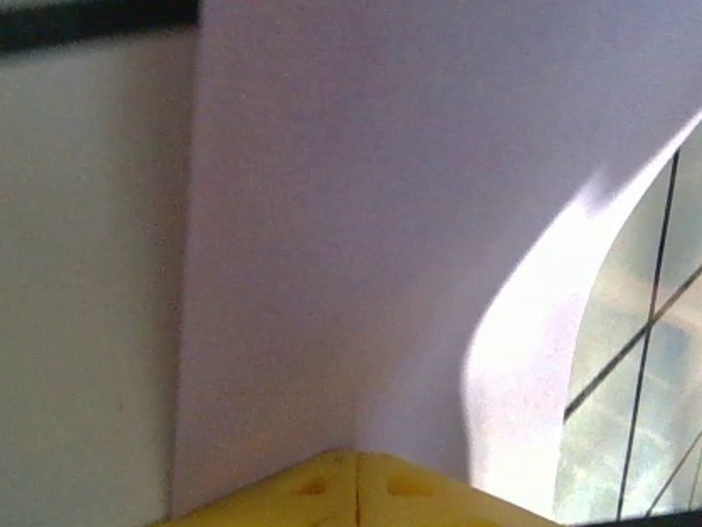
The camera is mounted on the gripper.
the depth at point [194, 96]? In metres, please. 0.06 metres
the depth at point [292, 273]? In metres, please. 0.08 metres
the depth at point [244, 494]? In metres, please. 0.08 metres
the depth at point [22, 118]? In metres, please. 0.05 metres
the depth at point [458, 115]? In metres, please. 0.09 metres
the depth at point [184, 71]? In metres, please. 0.06 metres
